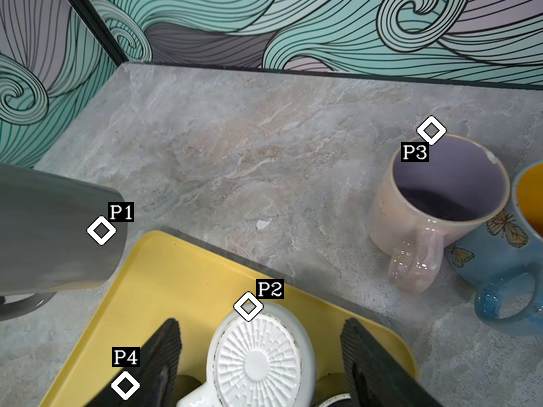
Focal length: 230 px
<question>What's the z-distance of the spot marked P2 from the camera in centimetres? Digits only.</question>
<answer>20.7</answer>
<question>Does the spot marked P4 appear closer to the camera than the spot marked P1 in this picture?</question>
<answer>Yes.</answer>
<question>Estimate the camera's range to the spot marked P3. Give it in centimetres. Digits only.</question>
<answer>36.2</answer>
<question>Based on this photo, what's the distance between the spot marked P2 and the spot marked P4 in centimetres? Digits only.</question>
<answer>15.3</answer>
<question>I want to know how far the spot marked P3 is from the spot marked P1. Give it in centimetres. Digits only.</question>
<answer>43.5</answer>
